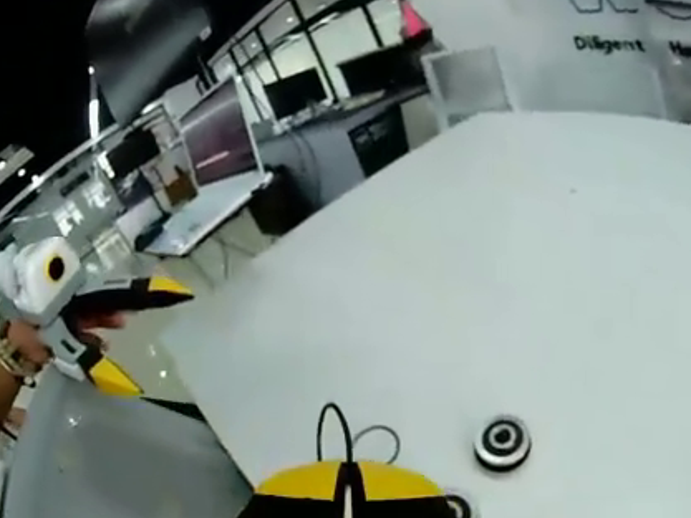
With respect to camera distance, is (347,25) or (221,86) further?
(347,25)

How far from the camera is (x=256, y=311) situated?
507mm

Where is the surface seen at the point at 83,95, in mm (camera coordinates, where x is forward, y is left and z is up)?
(3423, 3566, 2357)

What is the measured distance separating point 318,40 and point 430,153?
12.255ft

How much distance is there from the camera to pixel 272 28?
3.875 meters

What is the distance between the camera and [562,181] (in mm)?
517

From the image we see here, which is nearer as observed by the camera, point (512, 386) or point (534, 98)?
point (512, 386)

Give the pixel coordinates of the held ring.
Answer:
(325, 427)

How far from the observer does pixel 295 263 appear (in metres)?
0.591

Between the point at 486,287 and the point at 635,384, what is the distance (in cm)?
20.3

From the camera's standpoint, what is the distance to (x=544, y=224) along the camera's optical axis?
0.435 m

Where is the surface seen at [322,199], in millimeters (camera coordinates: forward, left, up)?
(2677, 179, 462)

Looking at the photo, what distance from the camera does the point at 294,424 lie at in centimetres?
30.7

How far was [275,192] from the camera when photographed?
291.4 centimetres

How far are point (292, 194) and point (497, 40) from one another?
2.008m

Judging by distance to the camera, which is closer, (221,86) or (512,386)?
(512,386)

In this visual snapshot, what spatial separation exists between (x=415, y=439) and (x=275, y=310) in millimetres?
293

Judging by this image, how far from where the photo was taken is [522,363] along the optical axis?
272mm
